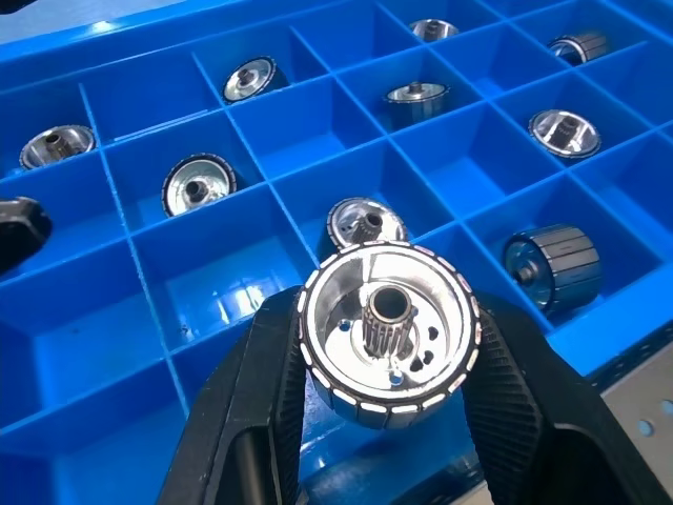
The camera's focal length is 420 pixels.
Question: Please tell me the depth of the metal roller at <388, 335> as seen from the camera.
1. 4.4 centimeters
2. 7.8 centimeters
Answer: 2

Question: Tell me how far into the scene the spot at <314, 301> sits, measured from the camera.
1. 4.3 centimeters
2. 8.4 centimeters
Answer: 2

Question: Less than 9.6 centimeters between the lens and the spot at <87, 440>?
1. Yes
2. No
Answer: 2

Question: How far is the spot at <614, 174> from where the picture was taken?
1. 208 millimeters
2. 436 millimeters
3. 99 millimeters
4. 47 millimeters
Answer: 1

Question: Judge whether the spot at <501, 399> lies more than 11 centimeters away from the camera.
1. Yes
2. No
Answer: 2

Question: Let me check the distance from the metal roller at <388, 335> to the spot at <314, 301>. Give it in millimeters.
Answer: 16 millimeters

